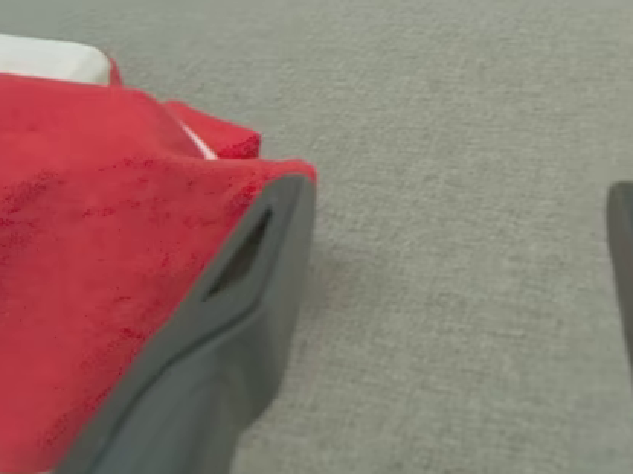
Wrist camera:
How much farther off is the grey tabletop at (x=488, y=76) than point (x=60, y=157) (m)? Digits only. 0.111
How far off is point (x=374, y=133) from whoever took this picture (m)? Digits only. 0.277
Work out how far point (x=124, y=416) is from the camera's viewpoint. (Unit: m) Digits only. 0.076
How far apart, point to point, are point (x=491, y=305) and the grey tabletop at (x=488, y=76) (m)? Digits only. 0.121
